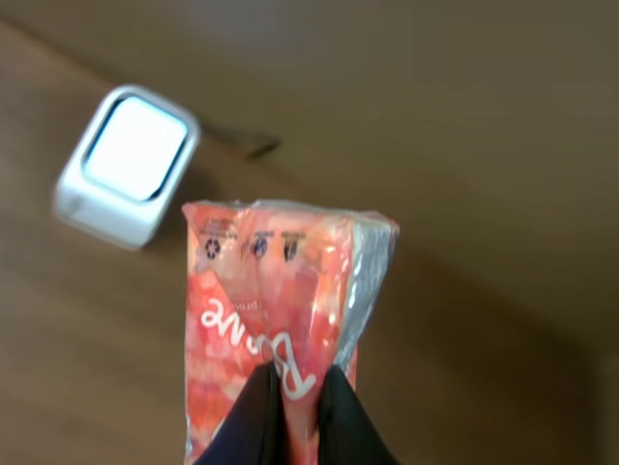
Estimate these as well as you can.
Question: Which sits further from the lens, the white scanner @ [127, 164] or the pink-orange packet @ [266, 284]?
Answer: The white scanner.

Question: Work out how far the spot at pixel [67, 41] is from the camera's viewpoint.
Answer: 0.438 m.

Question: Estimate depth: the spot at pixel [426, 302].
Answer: 0.587 m.

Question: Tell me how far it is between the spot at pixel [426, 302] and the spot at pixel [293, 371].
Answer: 0.533 m.

